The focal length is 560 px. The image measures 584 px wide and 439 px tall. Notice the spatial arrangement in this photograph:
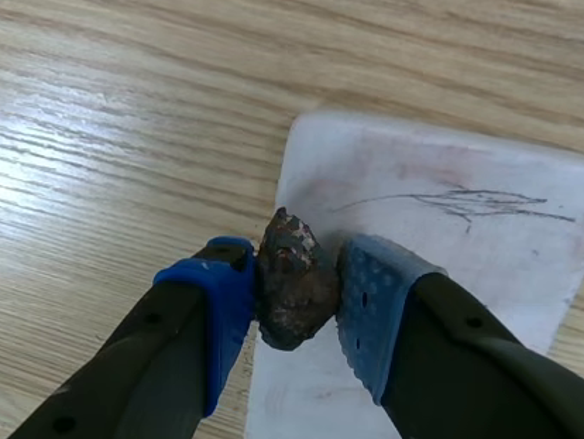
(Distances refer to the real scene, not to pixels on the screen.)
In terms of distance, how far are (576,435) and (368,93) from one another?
0.074 metres

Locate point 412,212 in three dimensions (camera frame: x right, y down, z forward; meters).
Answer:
(0.023, -0.001, 0.111)

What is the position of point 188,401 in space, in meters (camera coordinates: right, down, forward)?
(-0.020, 0.035, 0.104)

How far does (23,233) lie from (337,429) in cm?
10.4

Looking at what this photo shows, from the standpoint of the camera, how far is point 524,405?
0.257ft

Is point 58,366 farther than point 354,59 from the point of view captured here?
Yes

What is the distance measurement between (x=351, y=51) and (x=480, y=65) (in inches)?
0.97

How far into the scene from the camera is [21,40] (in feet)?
0.422

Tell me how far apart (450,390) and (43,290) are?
124mm

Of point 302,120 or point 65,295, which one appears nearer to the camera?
point 302,120

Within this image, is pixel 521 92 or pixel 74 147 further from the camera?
pixel 74 147

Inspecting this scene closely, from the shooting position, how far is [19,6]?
0.125 meters

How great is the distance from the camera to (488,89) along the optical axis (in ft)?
0.369

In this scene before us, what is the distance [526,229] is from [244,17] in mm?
70

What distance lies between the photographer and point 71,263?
0.512 feet

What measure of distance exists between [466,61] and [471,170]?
22 millimetres

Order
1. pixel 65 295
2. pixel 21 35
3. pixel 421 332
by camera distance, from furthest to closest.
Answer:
pixel 65 295 → pixel 21 35 → pixel 421 332

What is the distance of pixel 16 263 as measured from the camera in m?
0.161

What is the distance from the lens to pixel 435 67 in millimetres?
113

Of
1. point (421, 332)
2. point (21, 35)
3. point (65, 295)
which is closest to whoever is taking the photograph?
point (421, 332)

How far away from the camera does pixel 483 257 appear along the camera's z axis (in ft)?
0.370

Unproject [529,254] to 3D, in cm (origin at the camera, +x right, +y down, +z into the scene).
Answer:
(4.6, 0.7, 11.0)

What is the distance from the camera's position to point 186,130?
0.426 feet
